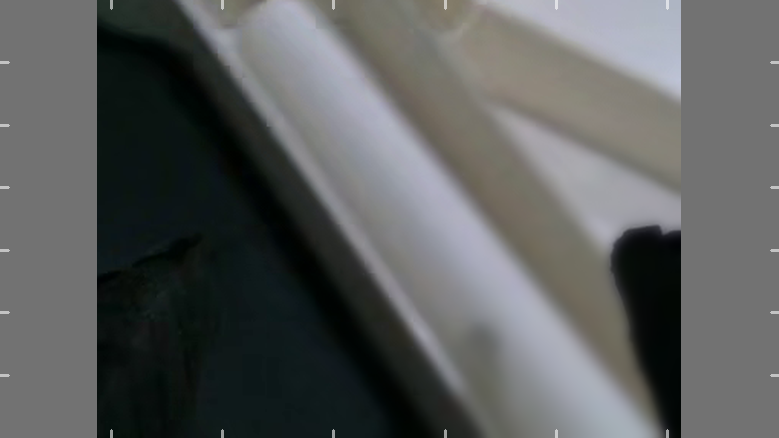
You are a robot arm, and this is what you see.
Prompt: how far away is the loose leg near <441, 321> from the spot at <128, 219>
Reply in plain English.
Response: In the real scene, the spot at <128, 219> and the loose leg near <441, 321> are separated by 9.4 cm, point to point.

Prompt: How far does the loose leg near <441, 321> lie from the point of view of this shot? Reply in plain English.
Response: The depth of the loose leg near <441, 321> is 16.3 cm.

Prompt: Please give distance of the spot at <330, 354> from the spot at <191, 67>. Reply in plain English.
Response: Taking depth into account, the spot at <330, 354> and the spot at <191, 67> are 9.9 cm apart.

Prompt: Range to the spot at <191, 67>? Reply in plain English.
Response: The distance from the camera to the spot at <191, 67> is 19.0 cm.

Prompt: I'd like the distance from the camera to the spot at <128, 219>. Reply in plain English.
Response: The photo places the spot at <128, 219> at a depth of 17.5 cm.

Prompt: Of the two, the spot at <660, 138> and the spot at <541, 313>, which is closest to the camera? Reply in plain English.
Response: Between the spot at <660, 138> and the spot at <541, 313>, the one closer to the camera is the spot at <541, 313>.

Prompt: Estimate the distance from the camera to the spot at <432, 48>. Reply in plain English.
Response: Relative to the camera, the spot at <432, 48> sits at a depth of 18.9 cm.

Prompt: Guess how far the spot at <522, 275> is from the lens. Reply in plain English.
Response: The spot at <522, 275> lies at roughly 17.5 cm from the camera.

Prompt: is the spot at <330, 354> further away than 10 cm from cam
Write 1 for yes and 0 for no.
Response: 1

